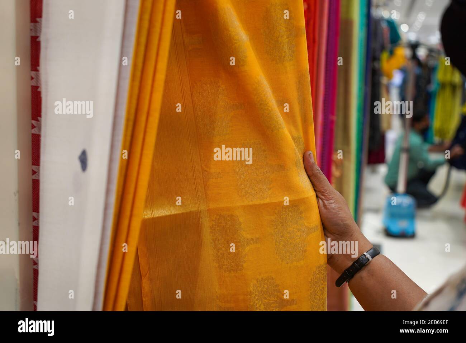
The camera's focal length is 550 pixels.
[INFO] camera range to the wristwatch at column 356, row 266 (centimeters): 60.5
